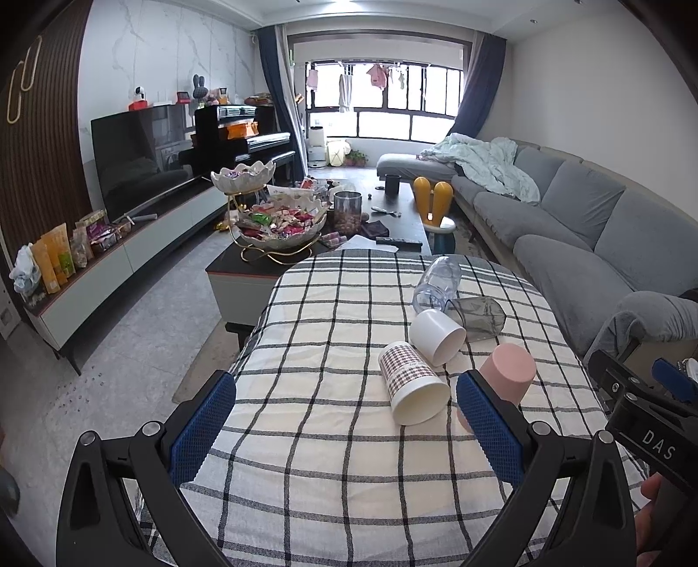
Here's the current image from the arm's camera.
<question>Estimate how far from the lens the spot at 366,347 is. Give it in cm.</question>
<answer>39.4</answer>
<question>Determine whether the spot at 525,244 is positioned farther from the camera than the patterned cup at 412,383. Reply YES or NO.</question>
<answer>YES</answer>
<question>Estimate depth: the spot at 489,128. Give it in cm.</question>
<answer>249.5</answer>
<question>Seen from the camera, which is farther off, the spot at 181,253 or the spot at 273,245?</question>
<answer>spot at 181,253</answer>
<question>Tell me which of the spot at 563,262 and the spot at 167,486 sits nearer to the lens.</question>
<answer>spot at 167,486</answer>
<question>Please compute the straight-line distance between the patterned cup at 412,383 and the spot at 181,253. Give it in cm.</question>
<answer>194.9</answer>
